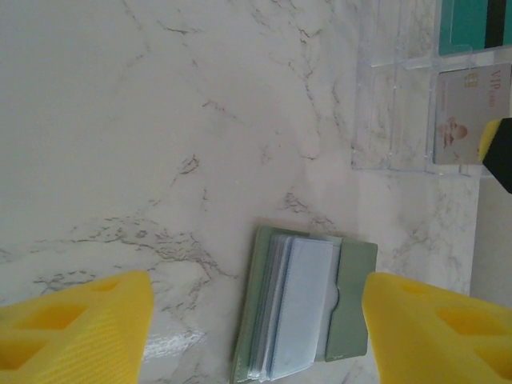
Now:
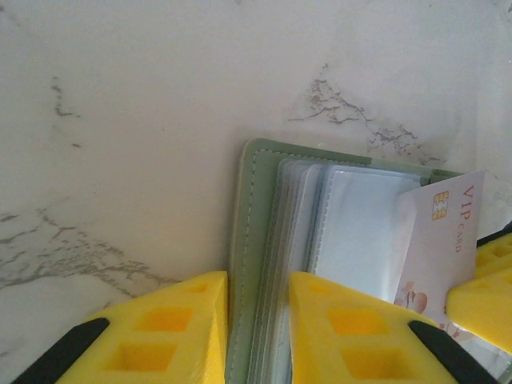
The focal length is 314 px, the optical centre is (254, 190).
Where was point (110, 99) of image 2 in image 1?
[218, 195]
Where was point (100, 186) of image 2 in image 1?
[209, 227]
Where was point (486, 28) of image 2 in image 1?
[367, 172]
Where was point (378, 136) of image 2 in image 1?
[314, 220]
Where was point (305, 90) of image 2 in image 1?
[283, 196]
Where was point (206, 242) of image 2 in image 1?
[239, 259]
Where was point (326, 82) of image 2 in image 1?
[291, 193]
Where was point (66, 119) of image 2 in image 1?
[205, 201]
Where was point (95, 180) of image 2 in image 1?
[208, 224]
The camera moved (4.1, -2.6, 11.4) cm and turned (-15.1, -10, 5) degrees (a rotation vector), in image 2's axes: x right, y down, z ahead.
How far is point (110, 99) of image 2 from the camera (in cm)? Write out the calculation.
In image 1: (218, 195)
Lens distortion: small
Corrected for the turn = (218, 195) rotated by (15.1, 10, -5) degrees = (270, 111)
Parallax in x = 270 - 110 = 160 px
Pixels from centre = 270 - 254 = 16 px
Depth = (focal length · move right - pixels from centre · move ahead) / parallax = (314 · 4.1 - 16 · 11.4) / 160 = (1287.4 - 182.4) / 160 = 1105 / 160 = 6.9 cm
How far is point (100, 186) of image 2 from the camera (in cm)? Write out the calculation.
In image 1: (209, 227)
Lens distortion: small
Corrected for the turn = (209, 227) rotated by (15.1, 10, -5) degrees = (264, 145)
Parallax in x = 264 - 100 = 164 px
Pixels from centre = 264 - 254 = 10 px
Depth = (focal length · move right - pixels from centre · move ahead) / parallax = (314 · 4.1 - 10 · 11.4) / 164 = (1287.4 - 114) / 164 = 1173.4 / 164 = 7.2 cm
